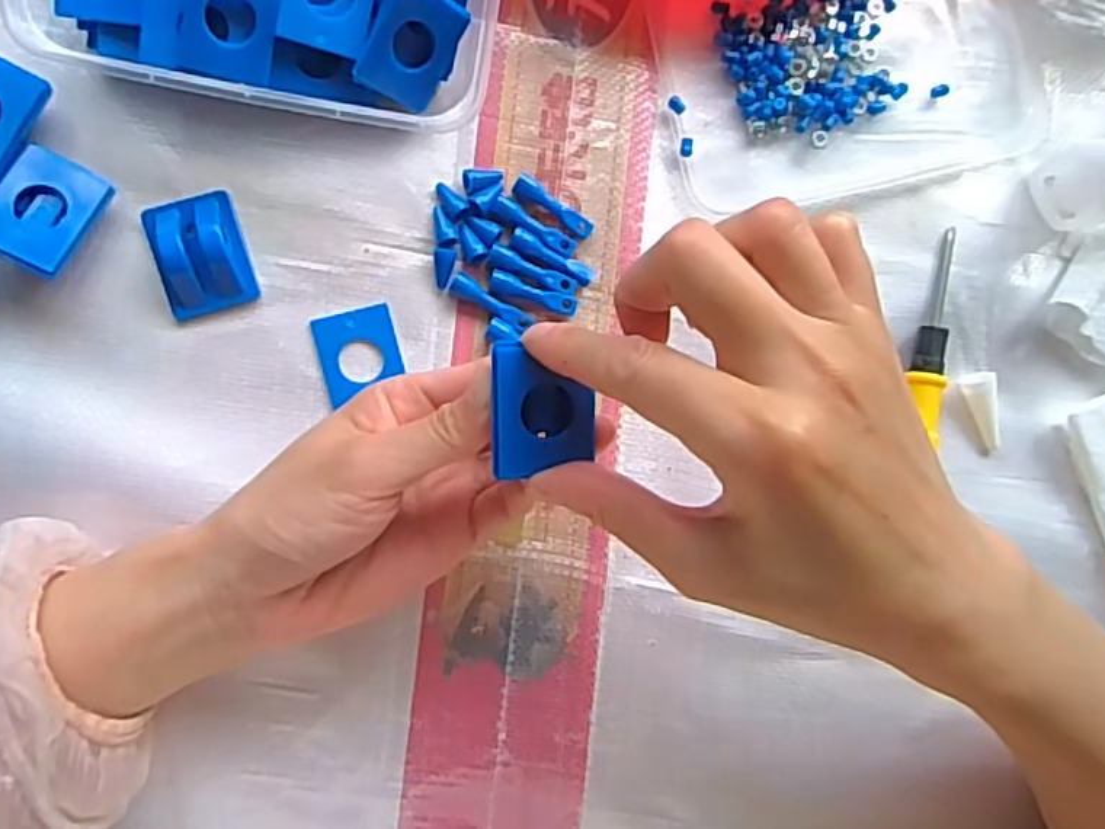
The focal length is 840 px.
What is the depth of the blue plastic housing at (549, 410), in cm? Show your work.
Edges: (521, 341), (521, 480)
Actual size: about 4.4 cm
Apparent size = 480 - 341 = 139 px
Distance = focal length * actual size / apparent size = 840 * 4.4 / 139 = 26.6 cm
